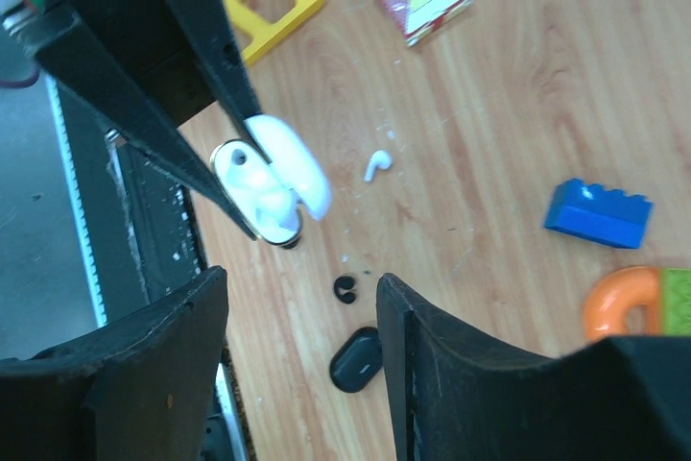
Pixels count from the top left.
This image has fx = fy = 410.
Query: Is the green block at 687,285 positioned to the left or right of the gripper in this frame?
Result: right
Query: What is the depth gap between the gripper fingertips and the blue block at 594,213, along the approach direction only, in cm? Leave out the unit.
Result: 13.9
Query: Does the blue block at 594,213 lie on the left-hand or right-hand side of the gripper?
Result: right
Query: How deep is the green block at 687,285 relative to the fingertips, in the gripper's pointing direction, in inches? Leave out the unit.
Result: 3.5
